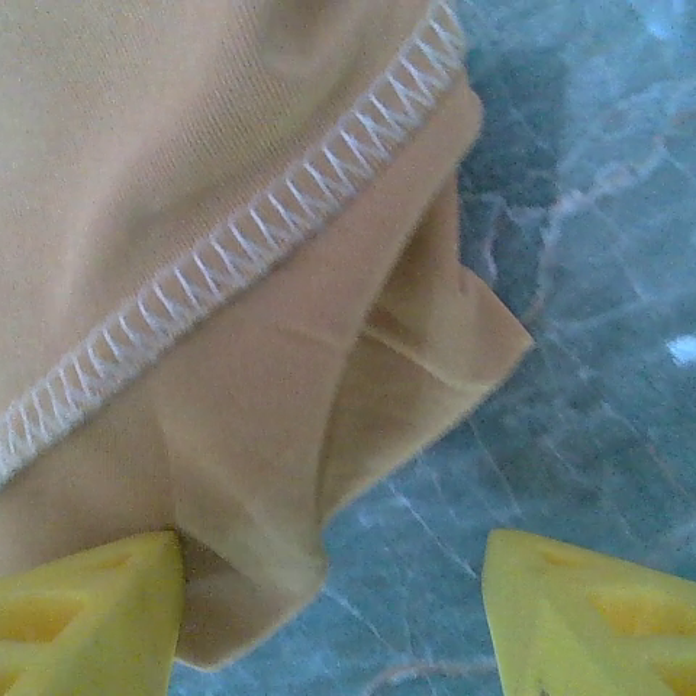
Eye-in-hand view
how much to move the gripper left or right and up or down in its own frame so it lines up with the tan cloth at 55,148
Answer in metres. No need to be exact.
0.04 to the left and 0.06 up

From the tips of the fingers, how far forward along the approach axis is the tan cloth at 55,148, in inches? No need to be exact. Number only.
1

